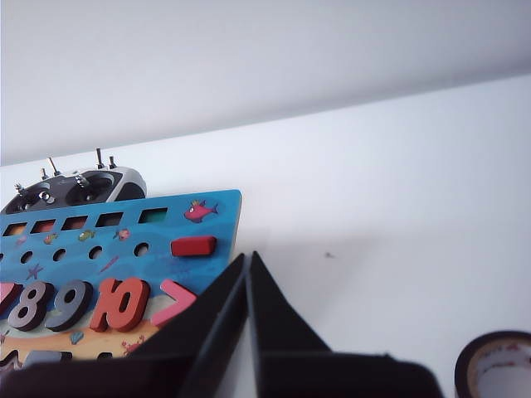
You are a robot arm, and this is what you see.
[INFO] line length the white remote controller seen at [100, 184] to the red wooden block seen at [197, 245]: 19.7 cm
